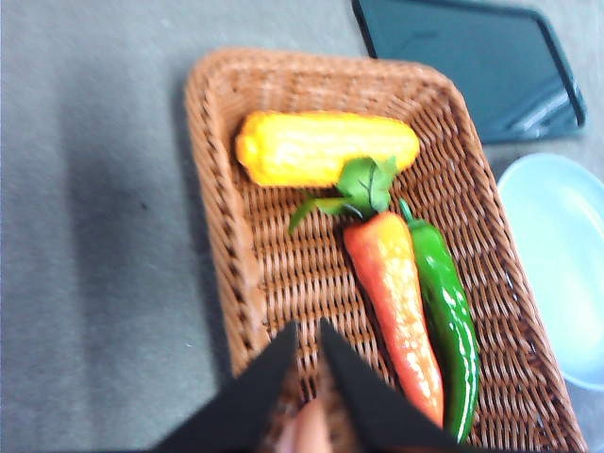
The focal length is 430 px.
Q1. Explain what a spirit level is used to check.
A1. A spirit level is used to check whether a surface is perfectly horizontal or vertical.

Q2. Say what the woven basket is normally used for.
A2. Holding or carrying things

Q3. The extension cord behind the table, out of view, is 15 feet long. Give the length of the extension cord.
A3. 15 feet

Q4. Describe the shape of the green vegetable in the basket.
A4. It is long and slender, with a tapering form.

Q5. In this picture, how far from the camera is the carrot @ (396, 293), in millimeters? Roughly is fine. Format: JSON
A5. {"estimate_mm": 259}

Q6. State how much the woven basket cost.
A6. Can't tell from the photo

